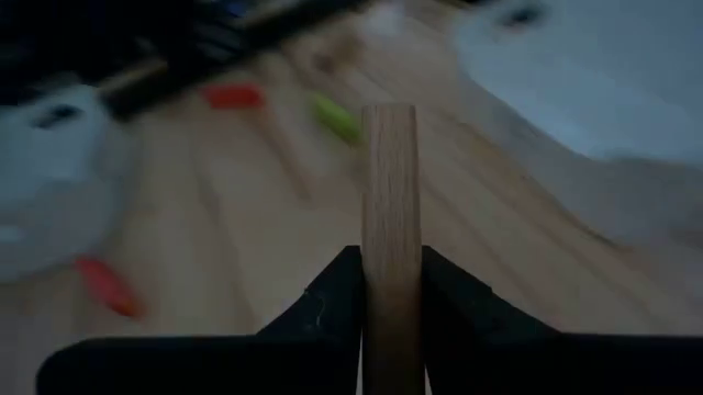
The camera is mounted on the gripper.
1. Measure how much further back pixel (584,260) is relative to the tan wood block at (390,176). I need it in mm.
128 mm
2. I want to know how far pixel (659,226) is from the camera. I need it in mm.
196 mm
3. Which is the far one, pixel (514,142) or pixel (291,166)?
pixel (291,166)
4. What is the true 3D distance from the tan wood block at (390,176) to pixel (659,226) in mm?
190 mm
